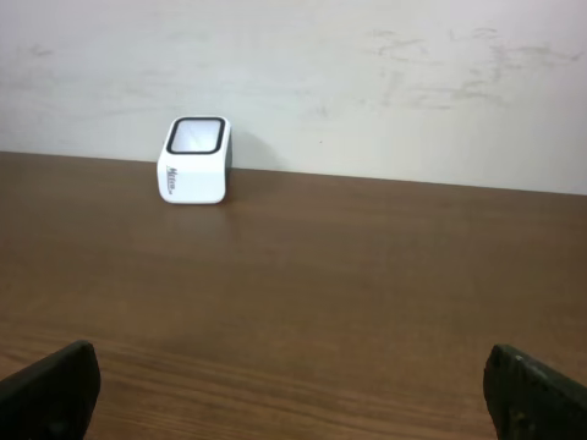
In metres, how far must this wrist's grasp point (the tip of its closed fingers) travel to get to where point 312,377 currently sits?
0.225

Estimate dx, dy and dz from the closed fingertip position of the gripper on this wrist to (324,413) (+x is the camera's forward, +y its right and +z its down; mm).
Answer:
(181, 23, 101)

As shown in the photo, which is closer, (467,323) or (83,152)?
(467,323)

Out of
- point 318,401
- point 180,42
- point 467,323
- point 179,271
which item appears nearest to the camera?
point 318,401

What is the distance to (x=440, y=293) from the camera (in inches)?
15.44

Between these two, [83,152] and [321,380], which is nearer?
[321,380]

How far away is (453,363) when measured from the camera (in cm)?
31.7

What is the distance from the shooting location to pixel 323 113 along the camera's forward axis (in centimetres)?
58.9

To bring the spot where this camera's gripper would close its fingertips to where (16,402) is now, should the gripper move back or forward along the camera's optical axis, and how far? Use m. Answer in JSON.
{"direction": "back", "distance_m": 0.028}

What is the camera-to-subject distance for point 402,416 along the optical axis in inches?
10.83

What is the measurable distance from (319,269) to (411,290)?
3.78 inches

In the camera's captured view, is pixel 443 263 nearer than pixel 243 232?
Yes

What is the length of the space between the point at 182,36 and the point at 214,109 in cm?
11.2

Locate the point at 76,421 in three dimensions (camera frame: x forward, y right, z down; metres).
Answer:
(0.086, -0.048, 0.044)

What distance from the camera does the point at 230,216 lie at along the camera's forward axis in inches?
20.80

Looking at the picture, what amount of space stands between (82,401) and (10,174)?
2.337 feet

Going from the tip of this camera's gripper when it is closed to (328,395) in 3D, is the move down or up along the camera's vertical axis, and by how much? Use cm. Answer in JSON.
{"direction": "down", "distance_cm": 9.3}

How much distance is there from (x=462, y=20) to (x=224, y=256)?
41.6 cm

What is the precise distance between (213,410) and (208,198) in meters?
0.316

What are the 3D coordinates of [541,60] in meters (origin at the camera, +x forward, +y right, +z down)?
(0.507, 0.318, -0.205)

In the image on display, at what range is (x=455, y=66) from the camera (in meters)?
0.526

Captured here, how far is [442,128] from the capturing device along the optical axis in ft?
1.880

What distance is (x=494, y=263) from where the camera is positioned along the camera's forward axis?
0.441 metres

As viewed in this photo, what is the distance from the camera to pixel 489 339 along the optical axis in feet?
1.116

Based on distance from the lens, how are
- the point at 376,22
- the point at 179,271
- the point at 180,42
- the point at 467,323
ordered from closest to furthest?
the point at 467,323 < the point at 179,271 < the point at 376,22 < the point at 180,42

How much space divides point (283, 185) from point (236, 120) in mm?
124

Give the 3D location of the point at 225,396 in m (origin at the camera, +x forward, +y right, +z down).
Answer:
(0.286, -0.049, 0.128)
